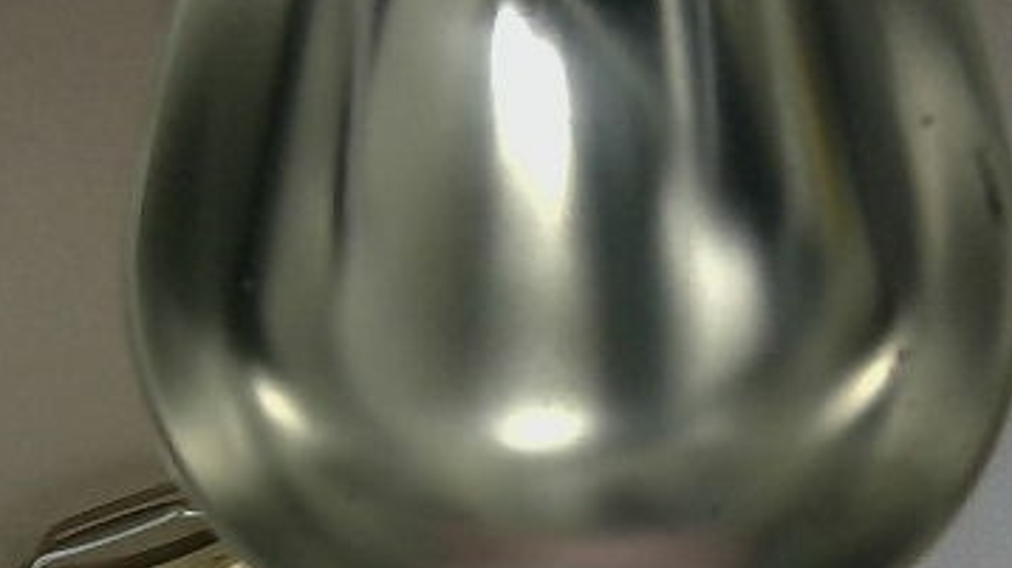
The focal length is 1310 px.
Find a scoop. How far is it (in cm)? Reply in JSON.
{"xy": [580, 235], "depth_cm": 10.1}
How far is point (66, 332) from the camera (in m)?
0.360
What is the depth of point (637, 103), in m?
0.100
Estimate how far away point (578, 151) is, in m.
0.100
